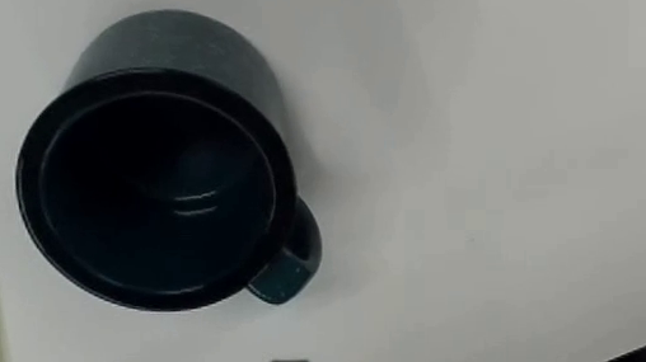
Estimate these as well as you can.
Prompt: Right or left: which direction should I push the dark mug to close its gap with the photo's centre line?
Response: Right

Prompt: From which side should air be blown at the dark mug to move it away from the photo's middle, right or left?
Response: Right

